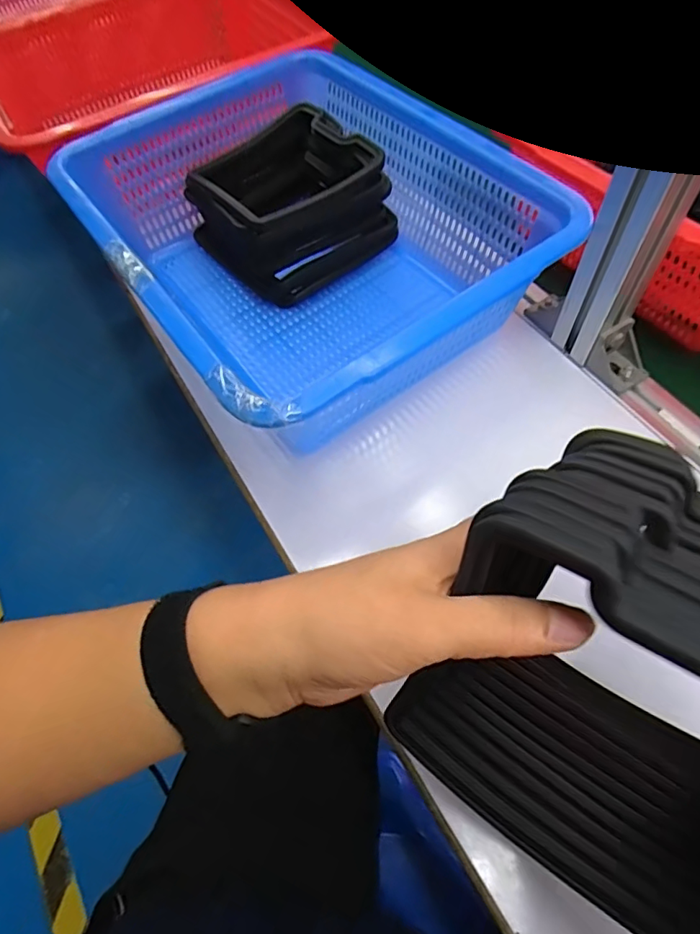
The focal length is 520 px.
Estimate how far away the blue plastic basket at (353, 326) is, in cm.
47.6
